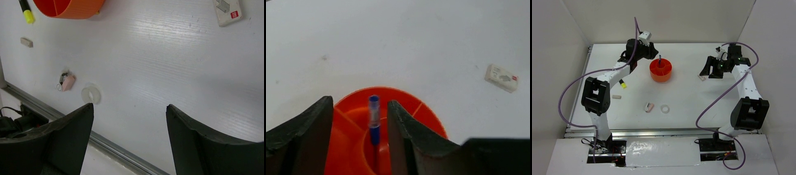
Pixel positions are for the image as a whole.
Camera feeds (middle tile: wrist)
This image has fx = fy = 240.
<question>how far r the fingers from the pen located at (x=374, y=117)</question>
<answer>7.6 cm.</answer>
